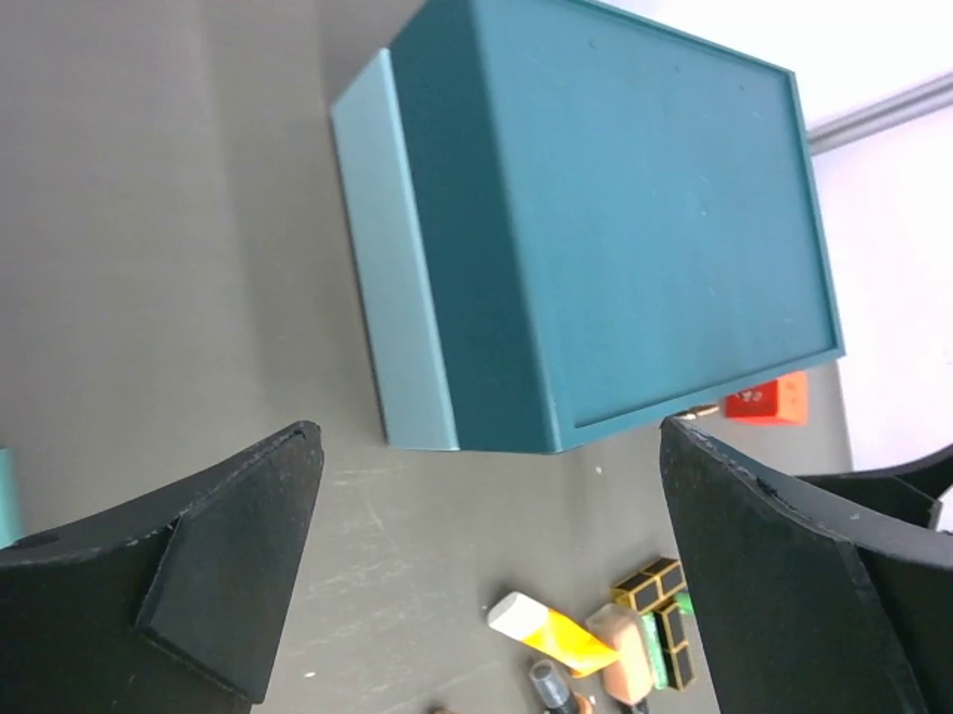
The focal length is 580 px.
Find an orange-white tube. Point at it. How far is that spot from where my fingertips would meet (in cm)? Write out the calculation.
Where the fingertips would meet: pixel (487, 433), depth: about 14.9 cm
Orange-white tube: pixel (517, 616), depth: about 41.2 cm
Forward = object depth - fingertip depth = 41.2 - 14.9 = 26.3 cm
Right of the fingertips: about 2.3 cm
Down from the fingertips: about 16.5 cm
Distance = sqrt(forward^2 + right^2 + down^2) = sqrt(26.3^2 + 2.3^2 + 16.5^2) = 31.1 cm
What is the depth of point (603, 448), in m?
0.516
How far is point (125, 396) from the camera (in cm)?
30.2
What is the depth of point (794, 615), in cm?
8.2
